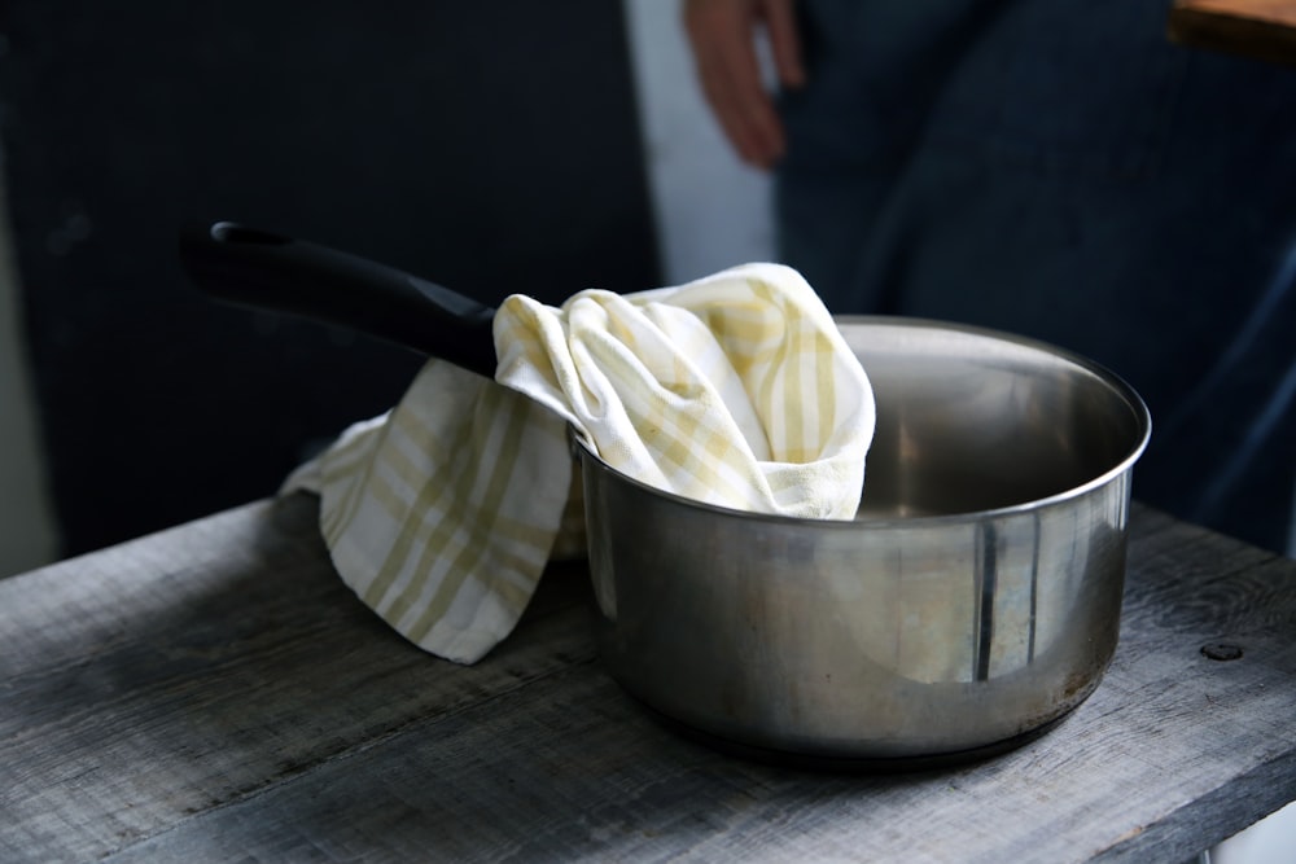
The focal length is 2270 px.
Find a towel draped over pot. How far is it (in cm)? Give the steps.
Position in the image: (616, 389)
Edges: (325, 539), (844, 342)
Span in pixels = √((844 − 325)² + (539 − 342)²) = 555 px
Physical span ≈ 18.9 cm
Depth = focal length × physical span ÷ span in pixels = 2270 × 18.9 ÷ 555 = 77.3 cm
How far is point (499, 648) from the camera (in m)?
0.784
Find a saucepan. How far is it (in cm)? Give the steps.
Position in the image: (830, 599)
Edges: (188, 268), (1115, 631)
Span in pixels = √((1115 − 188)² + (631 − 268)²) = 996 px
Physical span ≈ 30.3 cm
Depth = focal length × physical span ÷ span in pixels = 2270 × 30.3 ÷ 996 = 69.1 cm
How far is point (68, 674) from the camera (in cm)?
77.3
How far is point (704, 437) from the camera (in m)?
0.725
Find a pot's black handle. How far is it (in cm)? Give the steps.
Position in the image: (338, 292)
Edges: (180, 242), (494, 341)
Span in pixels = √((494 − 180)² + (341 − 242)²) = 329 px
Physical span ≈ 11.4 cm
Depth = focal length × physical span ÷ span in pixels = 2270 × 11.4 ÷ 329 = 78.7 cm
